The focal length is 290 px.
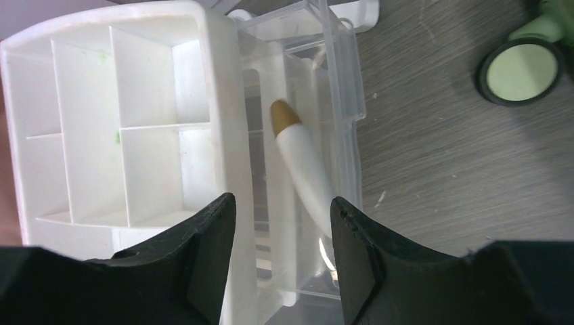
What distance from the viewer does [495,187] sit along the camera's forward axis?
29.3cm

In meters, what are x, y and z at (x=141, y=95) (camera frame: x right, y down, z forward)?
(-0.096, -0.045, 0.192)

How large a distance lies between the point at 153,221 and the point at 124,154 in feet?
0.160

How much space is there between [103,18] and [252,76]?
11.4cm

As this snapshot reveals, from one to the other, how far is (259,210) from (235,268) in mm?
74

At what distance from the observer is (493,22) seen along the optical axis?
0.280 m

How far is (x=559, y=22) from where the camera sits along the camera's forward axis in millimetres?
224

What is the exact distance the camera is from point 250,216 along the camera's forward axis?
0.635ft

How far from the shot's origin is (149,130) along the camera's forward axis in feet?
0.648

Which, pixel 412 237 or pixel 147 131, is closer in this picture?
pixel 147 131

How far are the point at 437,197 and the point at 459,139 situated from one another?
6.7 cm

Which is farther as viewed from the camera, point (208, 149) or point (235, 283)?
point (208, 149)

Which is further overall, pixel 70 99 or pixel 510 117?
pixel 510 117

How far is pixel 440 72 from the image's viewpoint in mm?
306

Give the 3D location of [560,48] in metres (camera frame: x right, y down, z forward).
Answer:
(0.221, -0.093, 0.234)

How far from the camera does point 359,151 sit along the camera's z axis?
35.7 cm

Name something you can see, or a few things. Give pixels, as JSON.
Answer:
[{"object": "white tube", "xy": [301, 162]}]

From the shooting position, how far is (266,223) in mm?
256
